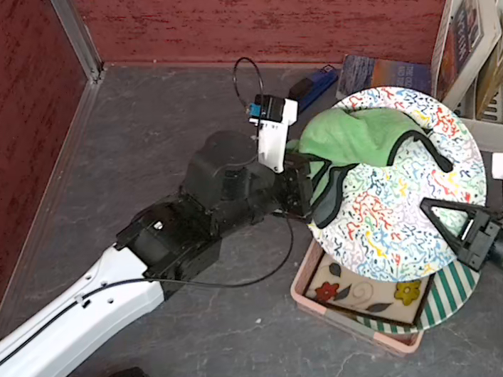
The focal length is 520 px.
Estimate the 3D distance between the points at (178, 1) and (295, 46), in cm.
28.4
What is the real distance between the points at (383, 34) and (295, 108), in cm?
61.2
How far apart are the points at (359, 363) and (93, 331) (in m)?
0.50
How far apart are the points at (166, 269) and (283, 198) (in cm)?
17.9
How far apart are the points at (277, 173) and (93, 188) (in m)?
0.57
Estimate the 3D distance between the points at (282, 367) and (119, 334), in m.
0.40
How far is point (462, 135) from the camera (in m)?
0.65
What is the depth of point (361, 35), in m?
1.20
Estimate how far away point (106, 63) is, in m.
1.26
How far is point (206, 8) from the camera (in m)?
1.15
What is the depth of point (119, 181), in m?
1.03
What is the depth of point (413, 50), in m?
1.23
